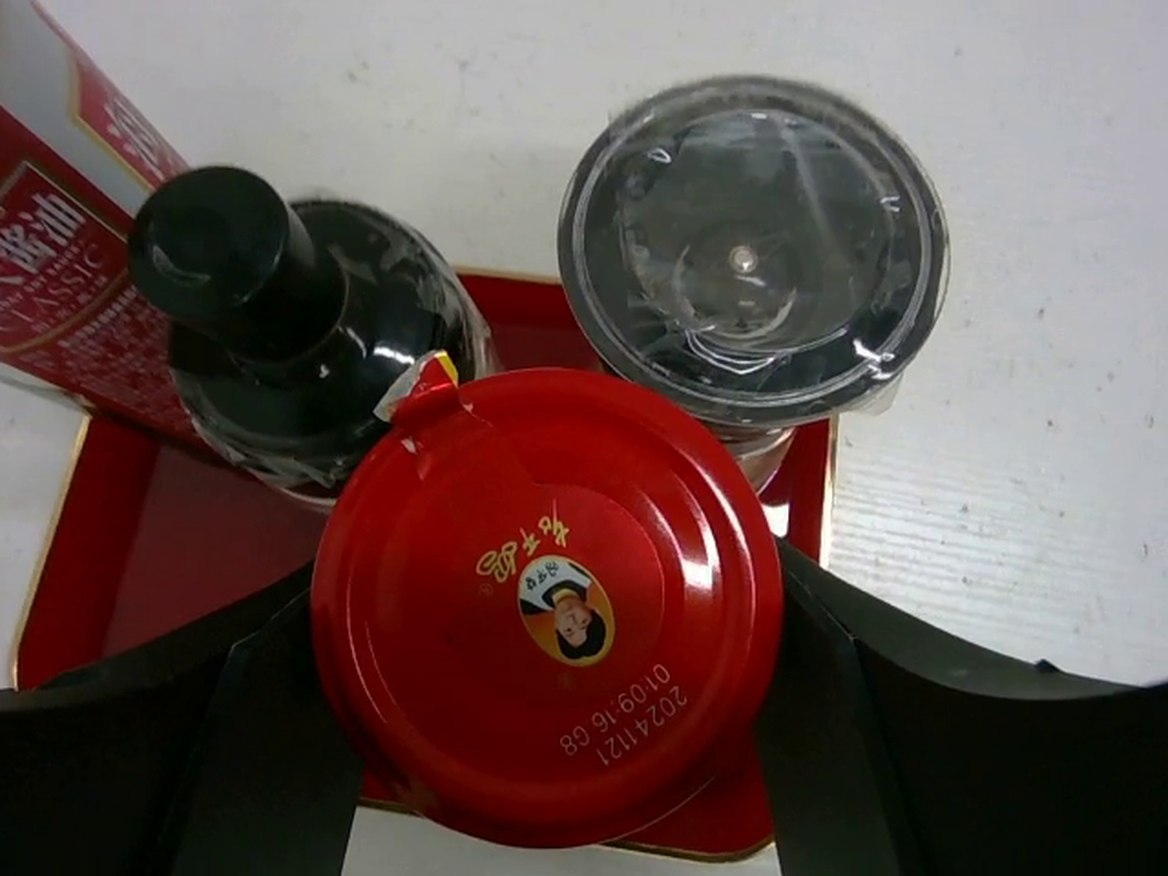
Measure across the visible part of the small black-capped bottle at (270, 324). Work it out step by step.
Actual span ≈ 5.2 cm
Edges: (182, 399), (395, 220)
Apparent span = √((395 − 182)² + (399 − 220)²) = 278 px
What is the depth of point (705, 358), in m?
0.110
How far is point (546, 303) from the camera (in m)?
0.248
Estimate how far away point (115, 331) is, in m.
0.140
